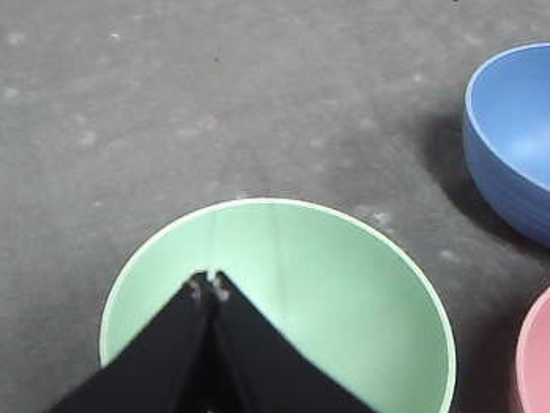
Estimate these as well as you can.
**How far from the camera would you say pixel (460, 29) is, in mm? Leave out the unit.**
620

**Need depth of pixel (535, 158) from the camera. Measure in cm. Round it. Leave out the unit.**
50

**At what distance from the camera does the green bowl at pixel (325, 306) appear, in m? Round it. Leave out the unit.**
0.38

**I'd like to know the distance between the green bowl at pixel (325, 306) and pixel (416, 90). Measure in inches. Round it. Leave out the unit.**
9

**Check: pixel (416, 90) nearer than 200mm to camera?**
Nope.

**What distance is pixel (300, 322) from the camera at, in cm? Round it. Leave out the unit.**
39

